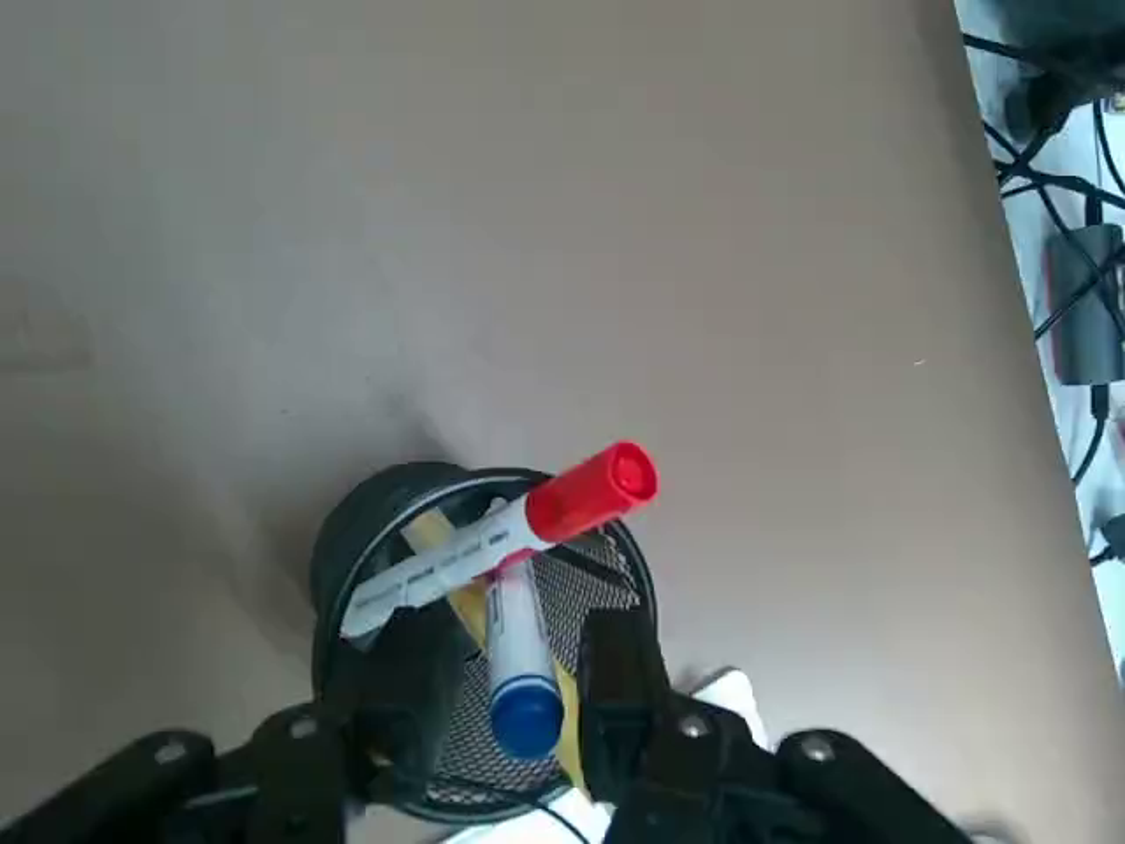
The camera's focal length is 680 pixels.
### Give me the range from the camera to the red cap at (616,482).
5.7 in.

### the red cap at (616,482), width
0.5 in.

